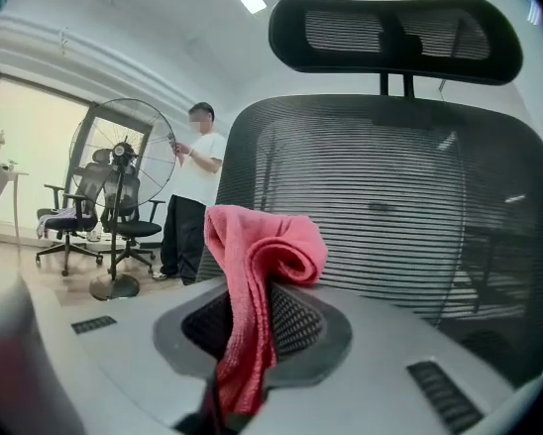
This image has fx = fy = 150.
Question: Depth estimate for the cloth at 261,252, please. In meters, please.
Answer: 0.091

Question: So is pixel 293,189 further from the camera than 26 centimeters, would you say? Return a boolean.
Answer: False

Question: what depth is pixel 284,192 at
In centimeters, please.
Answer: 16.1

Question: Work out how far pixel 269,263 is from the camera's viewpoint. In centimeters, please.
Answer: 9.7

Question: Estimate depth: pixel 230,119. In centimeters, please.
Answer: 221.6

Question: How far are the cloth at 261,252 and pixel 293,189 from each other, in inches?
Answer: 3.5

